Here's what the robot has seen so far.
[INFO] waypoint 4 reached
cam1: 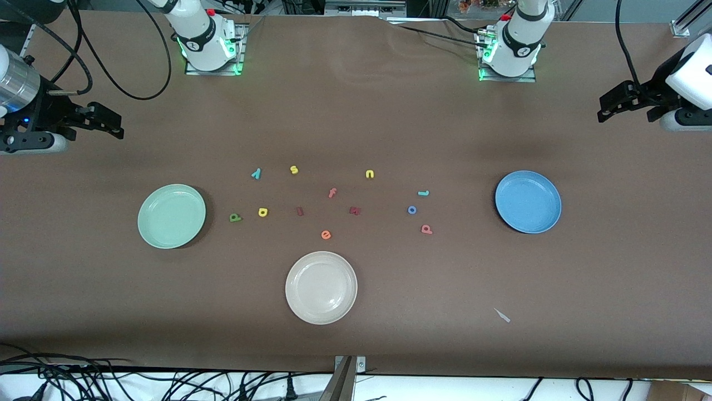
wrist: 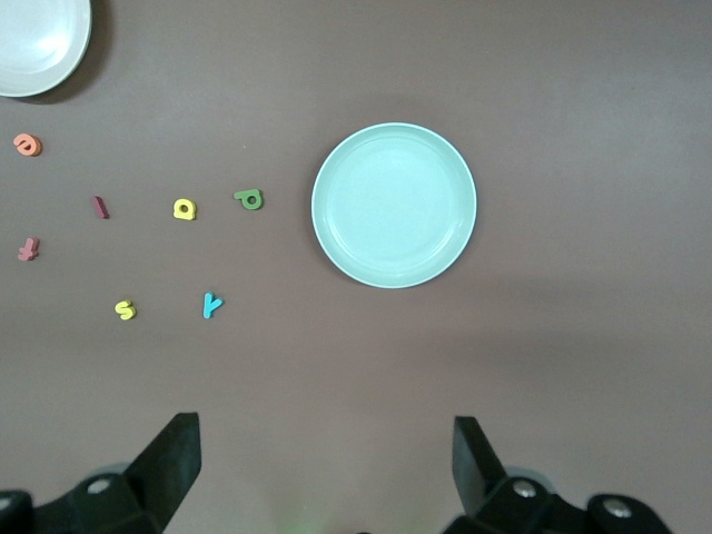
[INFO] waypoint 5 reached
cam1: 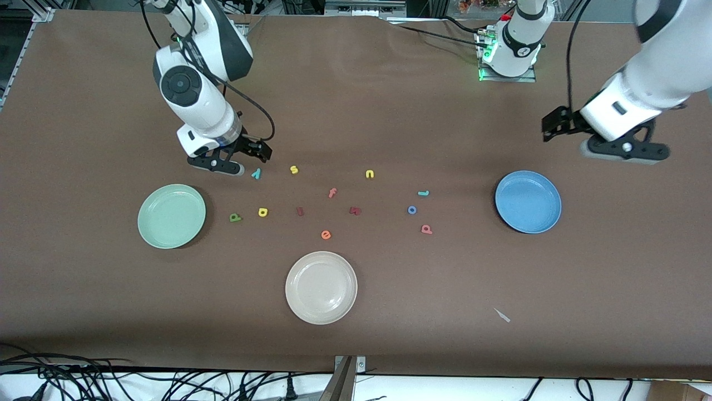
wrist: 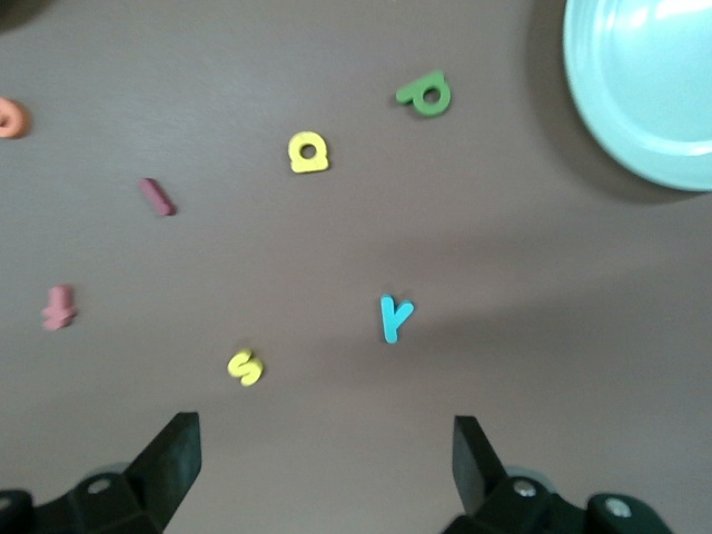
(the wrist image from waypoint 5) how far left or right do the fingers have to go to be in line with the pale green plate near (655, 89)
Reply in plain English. It's 202 millimetres to the right.
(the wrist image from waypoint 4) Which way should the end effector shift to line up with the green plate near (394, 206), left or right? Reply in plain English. Should be right.
